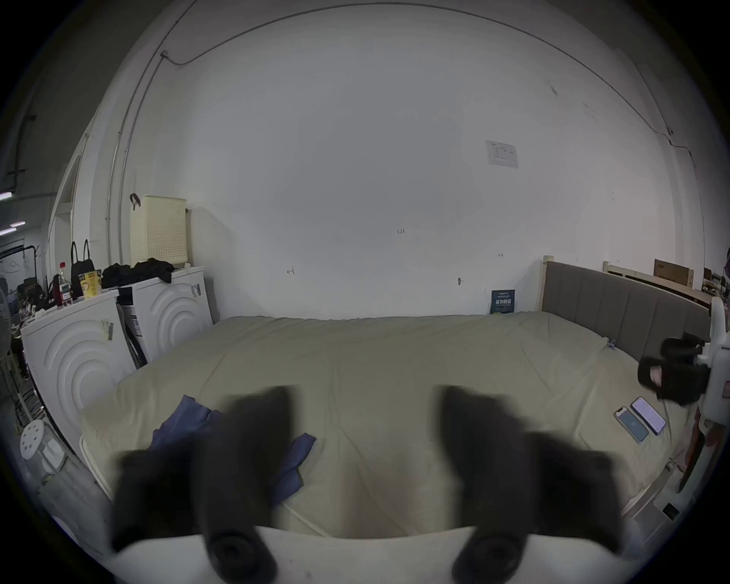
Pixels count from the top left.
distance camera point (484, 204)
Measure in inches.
42.0 in
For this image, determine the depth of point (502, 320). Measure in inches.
38.7 in
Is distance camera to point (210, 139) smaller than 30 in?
nope
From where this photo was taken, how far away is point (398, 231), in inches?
45.0 in
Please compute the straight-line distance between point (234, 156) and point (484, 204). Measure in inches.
63.5 in
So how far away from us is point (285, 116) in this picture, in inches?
39.6 in
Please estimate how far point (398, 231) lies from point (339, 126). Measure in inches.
28.6 in
